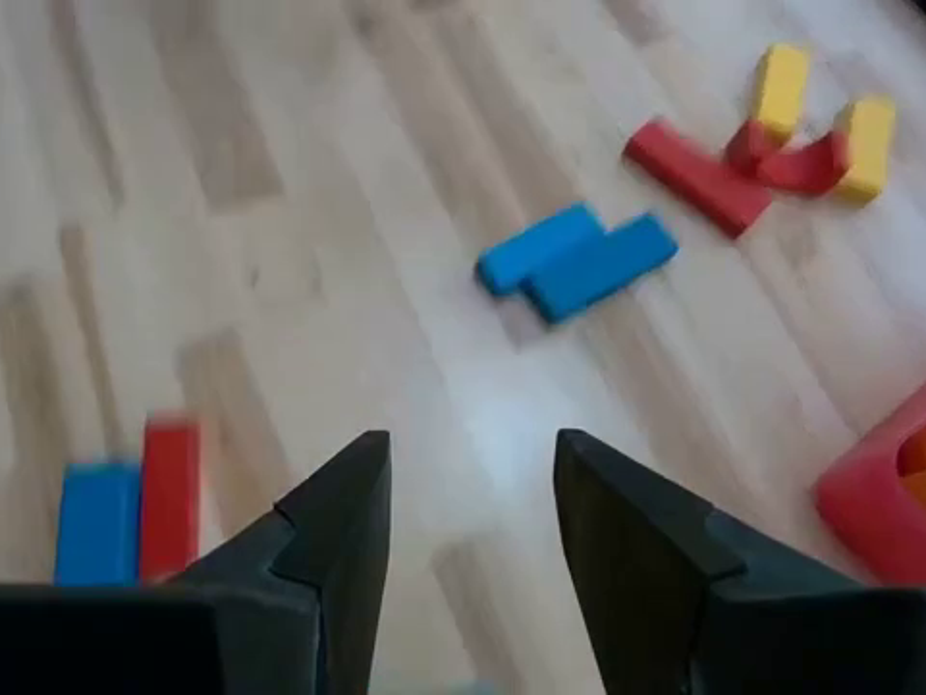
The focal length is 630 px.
Prompt: To retreat from the yellow block at pixel 784,64, should a gripper at the image's centre head right or left in the picture?
A: left B: right
Response: A

Prompt: With the camera looking straight north, which compass direction, east or west, leads from the blue block at pixel 510,261 toward the red block at pixel 730,199?
A: east B: west
Response: A

Prompt: After the yellow block at pixel 784,64 and the blue block at pixel 510,261 trade places, the yellow block at pixel 784,64 ends up on which side of where it started in the image, right or left?
A: left B: right
Response: A

Prompt: If the gripper and the red block at pixel 730,199 were listed in the camera's left-to-right order, would the red block at pixel 730,199 come first?
A: yes B: no
Response: B

